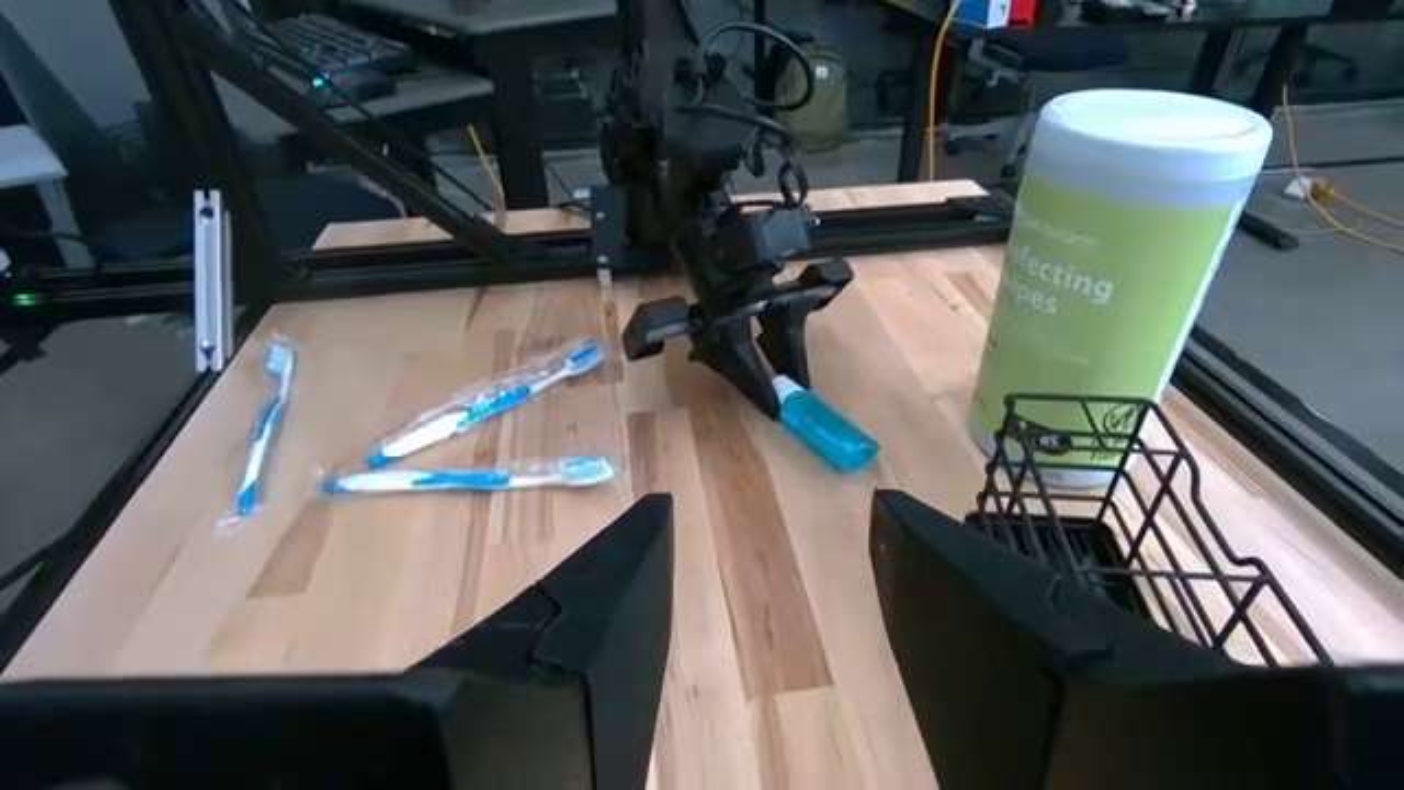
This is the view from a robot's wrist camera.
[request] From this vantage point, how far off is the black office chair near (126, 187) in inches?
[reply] about 63.4 in
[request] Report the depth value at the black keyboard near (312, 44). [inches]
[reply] about 44.8 in
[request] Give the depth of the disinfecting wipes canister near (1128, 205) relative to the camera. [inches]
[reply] about 13.3 in
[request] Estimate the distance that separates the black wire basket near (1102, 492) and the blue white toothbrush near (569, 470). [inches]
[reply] about 13.1 in
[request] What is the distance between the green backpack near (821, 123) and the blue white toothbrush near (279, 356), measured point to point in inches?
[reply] about 128.5 in
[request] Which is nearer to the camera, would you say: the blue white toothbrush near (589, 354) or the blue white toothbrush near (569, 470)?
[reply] the blue white toothbrush near (569, 470)
